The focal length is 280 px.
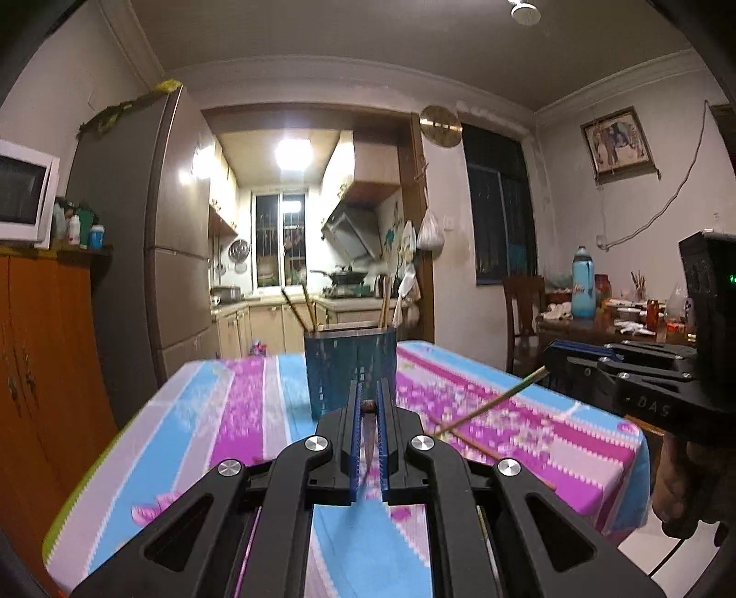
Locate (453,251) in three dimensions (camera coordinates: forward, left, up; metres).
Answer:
(1.764, -0.563, 0.403)

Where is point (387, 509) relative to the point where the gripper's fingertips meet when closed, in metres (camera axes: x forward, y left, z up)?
(0.096, -0.020, -0.155)

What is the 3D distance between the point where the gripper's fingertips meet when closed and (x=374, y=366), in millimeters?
300

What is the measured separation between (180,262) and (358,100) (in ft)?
4.918

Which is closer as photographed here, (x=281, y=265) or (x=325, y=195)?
(x=325, y=195)

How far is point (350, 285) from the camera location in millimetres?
2514

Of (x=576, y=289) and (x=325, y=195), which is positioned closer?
(x=576, y=289)

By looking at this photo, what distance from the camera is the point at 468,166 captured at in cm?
184.6

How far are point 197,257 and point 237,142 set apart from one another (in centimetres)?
171.4

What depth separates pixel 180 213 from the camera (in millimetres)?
896

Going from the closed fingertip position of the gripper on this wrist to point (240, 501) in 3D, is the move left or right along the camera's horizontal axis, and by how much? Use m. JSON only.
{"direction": "left", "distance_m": 0.031}

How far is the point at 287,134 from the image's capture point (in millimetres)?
2137

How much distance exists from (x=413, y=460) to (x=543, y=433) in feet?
1.194

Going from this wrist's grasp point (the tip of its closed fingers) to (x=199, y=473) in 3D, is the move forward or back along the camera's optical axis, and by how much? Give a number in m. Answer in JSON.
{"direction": "forward", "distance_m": 0.127}

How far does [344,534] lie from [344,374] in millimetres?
245

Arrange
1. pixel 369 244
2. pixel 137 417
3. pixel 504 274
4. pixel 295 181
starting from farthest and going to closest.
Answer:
1. pixel 295 181
2. pixel 369 244
3. pixel 504 274
4. pixel 137 417

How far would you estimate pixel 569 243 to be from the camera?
193.0 cm

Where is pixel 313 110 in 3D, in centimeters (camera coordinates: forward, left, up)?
(142.6, 33.6, 127.6)

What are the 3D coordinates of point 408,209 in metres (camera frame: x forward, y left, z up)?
(1.844, -0.286, 0.708)

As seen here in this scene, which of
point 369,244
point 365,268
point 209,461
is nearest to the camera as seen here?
point 209,461

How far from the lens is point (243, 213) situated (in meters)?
3.328

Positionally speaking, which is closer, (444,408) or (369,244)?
(444,408)

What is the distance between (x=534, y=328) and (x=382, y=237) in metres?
1.529

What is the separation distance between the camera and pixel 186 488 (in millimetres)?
226

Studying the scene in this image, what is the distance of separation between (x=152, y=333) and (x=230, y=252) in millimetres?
2862

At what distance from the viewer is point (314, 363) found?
409mm

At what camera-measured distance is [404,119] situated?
1610mm
